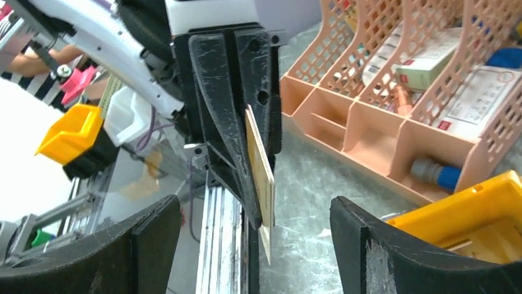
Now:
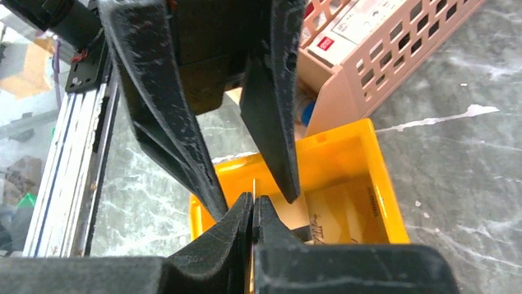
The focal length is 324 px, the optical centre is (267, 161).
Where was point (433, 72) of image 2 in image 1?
out of view
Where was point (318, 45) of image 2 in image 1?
[438, 127]
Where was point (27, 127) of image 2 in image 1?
hidden
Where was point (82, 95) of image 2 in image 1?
[221, 188]
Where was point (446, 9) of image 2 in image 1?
out of view
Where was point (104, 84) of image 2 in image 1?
hidden
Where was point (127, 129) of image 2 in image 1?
[271, 209]
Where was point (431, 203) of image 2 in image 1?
out of view
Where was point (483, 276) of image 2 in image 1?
out of view
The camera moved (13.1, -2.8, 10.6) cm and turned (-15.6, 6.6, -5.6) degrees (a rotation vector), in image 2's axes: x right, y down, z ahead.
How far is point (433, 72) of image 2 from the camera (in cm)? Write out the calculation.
Match in image 1: out of view, so can't triangulate
Depth by eye ≈ 28.8 cm
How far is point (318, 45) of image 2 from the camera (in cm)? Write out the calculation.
Match in image 1: (438, 127)
Lens distortion: small
Corrected for the turn = (438, 127) rotated by (15.6, -6.6, 5.6) degrees = (408, 53)
Shift in x = 408 - 318 = 90 px
Pixels from centre = 408 - 267 = 141 px
Depth = (focal length * move right - pixels from centre * move ahead) / shift = (324 * 13.1 - 141 * 10.6) / 90 = (4244.4 - 1494.6) / 90 = 2749.8 / 90 = 30.6 cm
